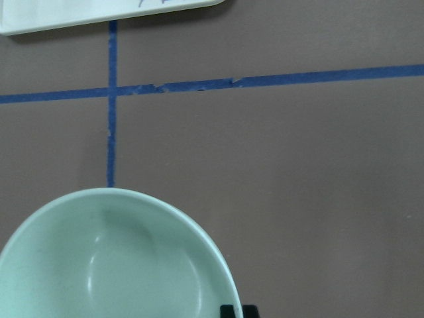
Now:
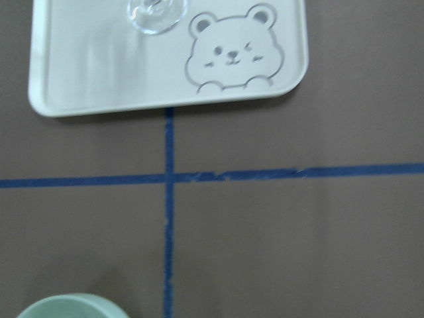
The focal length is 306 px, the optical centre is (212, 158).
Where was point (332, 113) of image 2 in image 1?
[271, 21]
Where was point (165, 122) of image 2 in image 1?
[109, 37]
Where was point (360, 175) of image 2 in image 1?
[294, 82]
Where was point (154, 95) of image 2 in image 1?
[98, 9]
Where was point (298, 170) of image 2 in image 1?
[235, 80]
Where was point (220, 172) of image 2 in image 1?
[160, 84]
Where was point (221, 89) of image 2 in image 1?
[162, 1]
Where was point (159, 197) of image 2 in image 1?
[103, 110]
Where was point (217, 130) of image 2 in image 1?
[158, 42]
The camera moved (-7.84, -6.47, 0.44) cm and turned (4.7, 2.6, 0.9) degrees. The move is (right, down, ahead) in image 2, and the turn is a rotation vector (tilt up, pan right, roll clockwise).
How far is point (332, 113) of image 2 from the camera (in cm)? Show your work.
Same point in image 1: (271, 21)
Lens distortion: small
Without the rotation = (271, 21) rotated by (-4.7, -2.6, -0.9) degrees = (253, 50)
Parallax in x = 253 − 332 = -79 px
Pixels from centre = 253 − 212 = 41 px
Depth = (focal length × move right − pixels from centre × move ahead) / parallax = (306 × (-7.84) − 41 × 0.44) / (-79) = (-2399.04 − 18.04) / (-79) = -2417.08 / (-79) = 30.6 cm
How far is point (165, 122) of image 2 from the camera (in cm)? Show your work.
Same point in image 1: (109, 37)
Lens distortion: small
Without the rotation = (109, 37) rotated by (-4.7, -2.6, -0.9) degrees = (95, 65)
Parallax in x = 95 − 165 = -70 px
Pixels from centre = 95 − 212 = -117 px
Depth = (focal length × move right − pixels from centre × move ahead) / parallax = (306 × (-7.84) − (-117) × 0.44) / (-70) = (-2399.04 − (-51.48)) / (-70) = -2347.56 / (-70) = 33.5 cm
